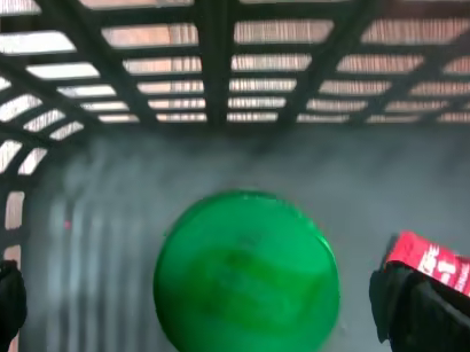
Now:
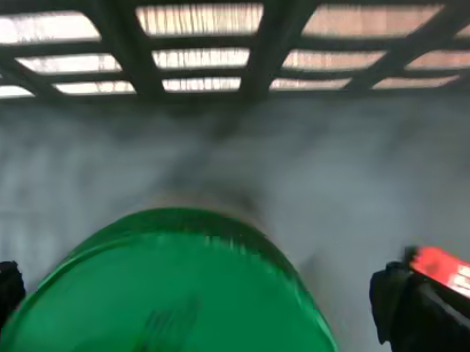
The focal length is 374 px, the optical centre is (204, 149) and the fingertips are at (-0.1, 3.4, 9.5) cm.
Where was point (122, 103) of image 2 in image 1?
[193, 129]
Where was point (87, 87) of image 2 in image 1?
[174, 116]
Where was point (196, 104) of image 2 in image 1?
[244, 130]
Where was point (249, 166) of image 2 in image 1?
[279, 177]
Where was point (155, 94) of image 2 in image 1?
[219, 122]
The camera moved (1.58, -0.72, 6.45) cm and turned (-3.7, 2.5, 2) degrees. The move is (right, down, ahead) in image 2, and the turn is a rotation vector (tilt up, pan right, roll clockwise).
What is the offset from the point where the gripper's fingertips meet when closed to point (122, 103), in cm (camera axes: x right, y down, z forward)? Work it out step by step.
Match in image 1: (193, 129)
Lens distortion: small
With the camera's turn undone = (193, 129) rotated by (3.7, -2.5, -2) degrees = (175, 105)
Parallax in x = 175 − 122 = 53 px
Pixels from centre = 175 − 204 = -29 px
Depth = (focal length × move right − pixels from centre × move ahead) ÷ parallax = (374 × 1.58 − (-29) × 6.45) ÷ 53 = (590.92 − (-187.05)) ÷ 53 = 777.97 ÷ 53 = 14.7 cm
Right of the camera = (x − centre x) × depth ÷ focal length = (122 − 204) × 14.7 ÷ 374 = -3.2 cm
Down from the camera = (y − centre y) × depth ÷ focal length = (103 − 149) × 14.7 ÷ 374 = -1.8 cm
From the fingertips = (right, down, depth) − fingertips = (-3.2, -1.8, 14.7) − (-0.1, 3.4, 9.5) = (-3.1, -5.2, 5.2) cm
Would the fingertips close on that exact spot? no
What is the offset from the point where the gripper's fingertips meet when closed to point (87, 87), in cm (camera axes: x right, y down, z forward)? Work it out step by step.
Match in image 1: (174, 116)
Lens distortion: small
With the camera's turn undone = (174, 116) rotated by (3.7, -2.5, -2) degrees = (156, 93)
Parallax in x = 156 − 87 = 69 px
Pixels from centre = 156 − 204 = -48 px
Depth = (focal length × move right − pixels from centre × move ahead) ÷ parallax = (374 × 1.58 − (-48) × 6.45) ÷ 69 = (590.92 − (-309.6)) ÷ 69 = 900.52 ÷ 69 = 13.1 cm
Right of the camera = (x − centre x) × depth ÷ focal length = (87 − 204) × 13.1 ÷ 374 = -4.1 cm
Down from the camera = (y − centre y) × depth ÷ focal length = (87 − 149) × 13.1 ÷ 374 = -2.2 cm
From the fingertips = (right, down, depth) − fingertips = (-4.1, -2.2, 13.1) − (-0.1, 3.4, 9.5) = (-4.0, -5.6, 3.6) cm
Would the fingertips close on that exact spot? no
